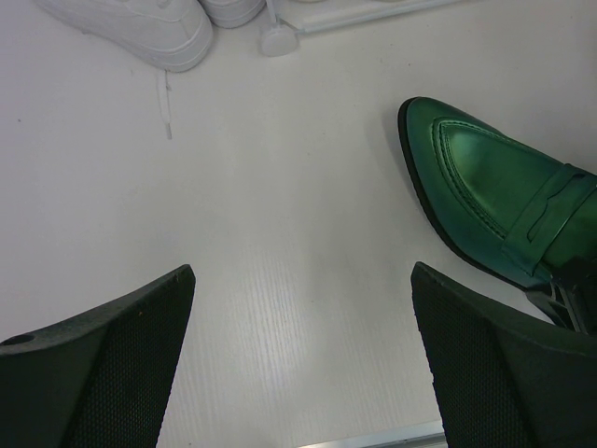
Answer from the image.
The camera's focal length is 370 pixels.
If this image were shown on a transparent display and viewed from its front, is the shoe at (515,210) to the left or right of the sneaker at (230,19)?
right
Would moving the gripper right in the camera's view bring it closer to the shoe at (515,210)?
yes
